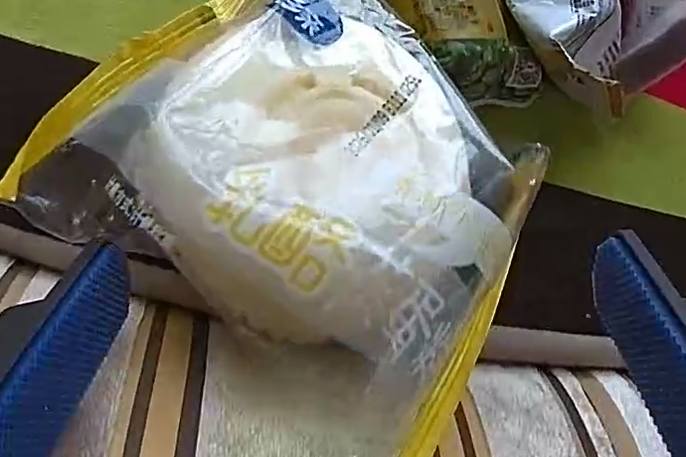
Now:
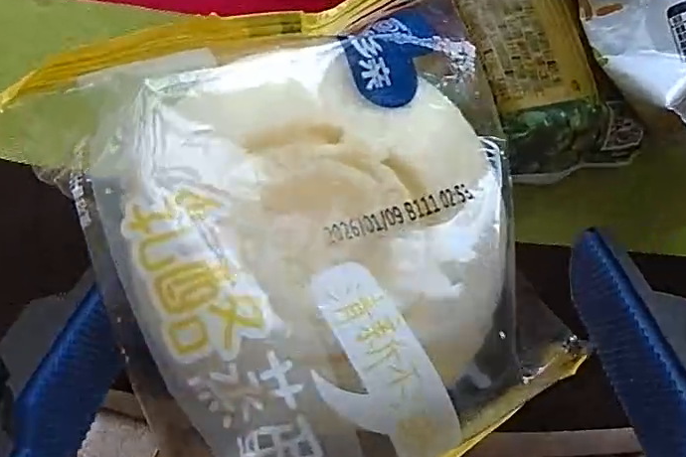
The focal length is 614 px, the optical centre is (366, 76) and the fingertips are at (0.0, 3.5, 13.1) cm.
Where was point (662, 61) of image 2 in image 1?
[557, 10]
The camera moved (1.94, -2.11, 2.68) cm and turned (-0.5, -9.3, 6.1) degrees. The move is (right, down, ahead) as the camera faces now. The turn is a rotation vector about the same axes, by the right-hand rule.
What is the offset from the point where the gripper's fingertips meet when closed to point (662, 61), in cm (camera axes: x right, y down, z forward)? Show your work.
Same point in image 1: (557, 10)
Lens distortion: large, but it mostly cancels out here
Without the rotation = (557, 10) rotated by (0.5, 9.3, -6.1) degrees = (664, -27)
Shift in y = -27 - 61 = -88 px
Pixels from centre = -27 - 76 = -103 px
Depth = (focal length * move down - pixels from centre * move ahead) / shift = (614 * (-2.11) - (-103) * 2.68) / (-88) = (-1295.54 - (-276.04)) / (-88) = -1019.5 / (-88) = 11.6 cm
Right of the camera: about 6.1 cm
Down from the camera: about -0.3 cm
From the fingertips = (right, down, depth) - fingertips = (6.1, -0.3, 11.6) - (0.0, 3.5, 13.1) = (6.1, -3.8, -1.5) cm
Between the fingers? no
